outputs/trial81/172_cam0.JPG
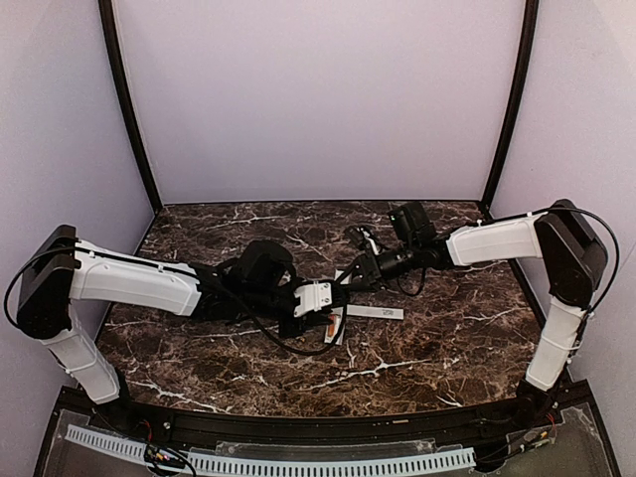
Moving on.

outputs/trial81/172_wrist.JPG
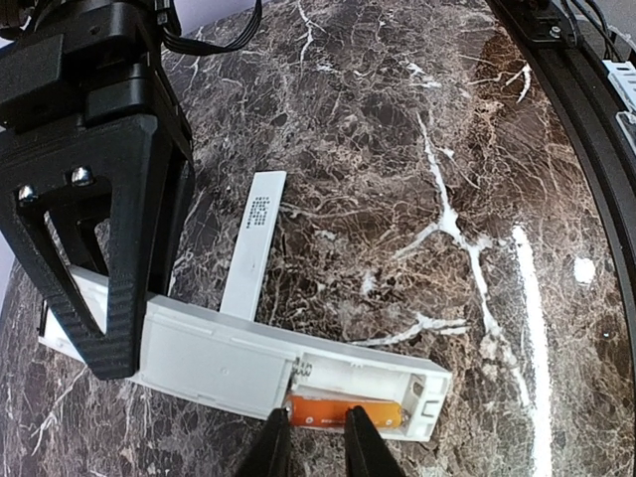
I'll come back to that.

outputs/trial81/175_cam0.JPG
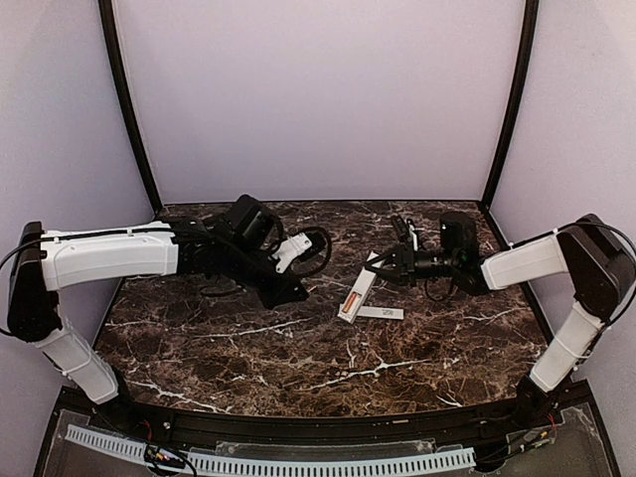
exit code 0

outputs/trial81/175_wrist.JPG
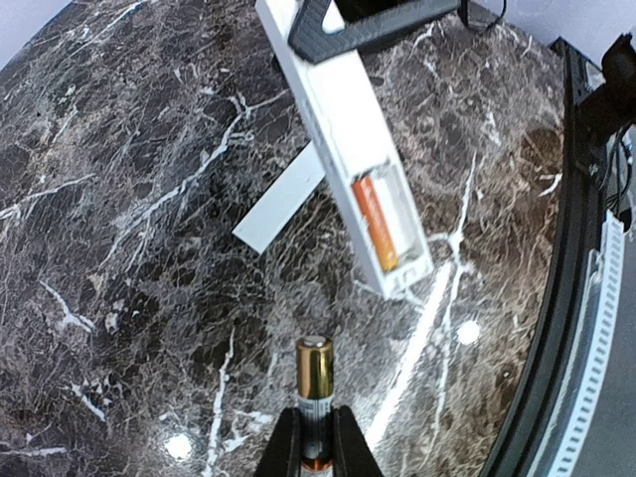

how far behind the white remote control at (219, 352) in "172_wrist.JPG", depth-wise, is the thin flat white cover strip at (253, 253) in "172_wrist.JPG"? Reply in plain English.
The gap is 14.6 cm.
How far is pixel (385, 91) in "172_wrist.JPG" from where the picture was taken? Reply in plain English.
Maybe 27.5 cm.
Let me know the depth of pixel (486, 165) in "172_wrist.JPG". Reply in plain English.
21.7 cm from the camera.
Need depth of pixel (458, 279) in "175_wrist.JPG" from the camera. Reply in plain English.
26.8 cm, roughly.
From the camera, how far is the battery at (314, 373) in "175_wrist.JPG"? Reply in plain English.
Its depth is about 8.5 cm.
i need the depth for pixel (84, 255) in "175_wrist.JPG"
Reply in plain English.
That's 24.0 cm.
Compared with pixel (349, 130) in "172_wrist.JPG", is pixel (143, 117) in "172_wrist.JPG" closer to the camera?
Yes.
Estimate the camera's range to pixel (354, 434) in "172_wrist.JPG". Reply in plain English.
Roughly 7.4 cm.
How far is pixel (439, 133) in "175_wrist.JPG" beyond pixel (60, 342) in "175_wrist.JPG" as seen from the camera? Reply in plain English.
9.1 cm.
